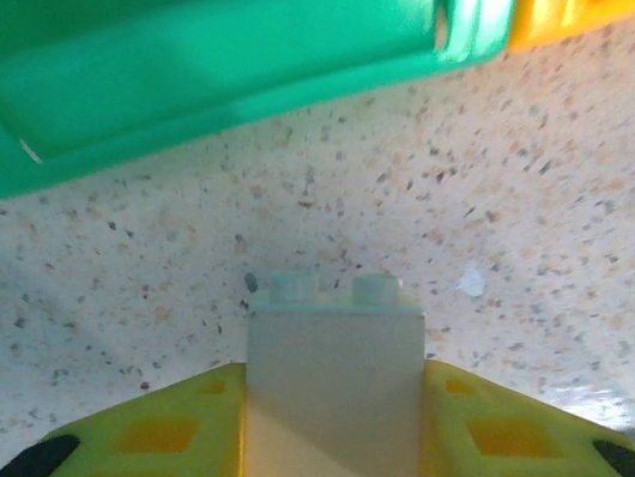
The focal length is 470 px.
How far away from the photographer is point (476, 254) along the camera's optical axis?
135mm

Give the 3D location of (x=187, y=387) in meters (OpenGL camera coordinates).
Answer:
(-0.022, -0.025, -0.079)

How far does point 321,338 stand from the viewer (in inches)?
3.28

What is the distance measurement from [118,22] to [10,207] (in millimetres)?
72

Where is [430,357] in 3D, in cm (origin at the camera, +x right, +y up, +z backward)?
(3.3, -3.4, -13.5)

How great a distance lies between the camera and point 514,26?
98 millimetres

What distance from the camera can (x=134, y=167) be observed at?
0.426 feet

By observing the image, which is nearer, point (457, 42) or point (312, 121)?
point (457, 42)

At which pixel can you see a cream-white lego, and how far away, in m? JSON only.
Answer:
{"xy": [333, 363], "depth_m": 0.083}

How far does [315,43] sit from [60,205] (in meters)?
0.085

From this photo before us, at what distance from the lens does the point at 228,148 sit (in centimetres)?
13.1

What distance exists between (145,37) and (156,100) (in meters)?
0.013

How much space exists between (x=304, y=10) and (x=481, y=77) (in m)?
0.066

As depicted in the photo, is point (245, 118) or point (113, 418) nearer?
point (113, 418)

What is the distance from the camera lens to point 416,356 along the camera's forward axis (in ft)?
0.273

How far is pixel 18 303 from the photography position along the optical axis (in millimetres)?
130

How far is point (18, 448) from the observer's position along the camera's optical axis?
0.132 m

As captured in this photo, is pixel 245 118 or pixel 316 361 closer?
pixel 316 361
